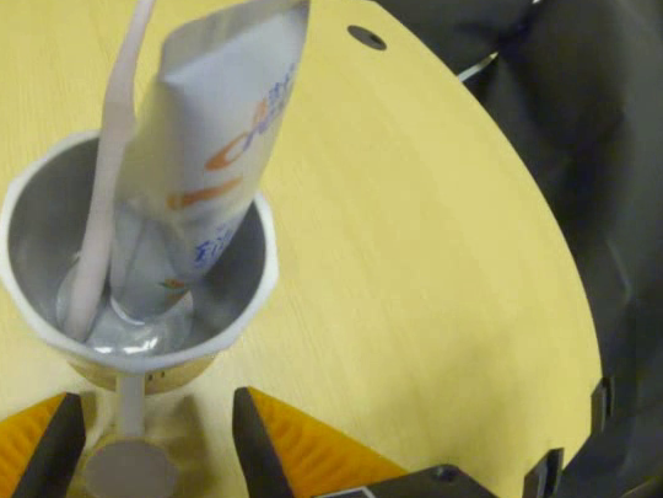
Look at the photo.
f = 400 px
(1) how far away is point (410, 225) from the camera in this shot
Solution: 14.1 in
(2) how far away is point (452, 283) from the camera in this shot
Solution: 13.9 in
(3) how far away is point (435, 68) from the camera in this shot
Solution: 21.9 in
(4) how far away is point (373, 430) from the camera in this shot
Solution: 10.1 in
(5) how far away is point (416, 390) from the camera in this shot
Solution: 11.4 in
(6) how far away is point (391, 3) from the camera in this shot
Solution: 25.6 in
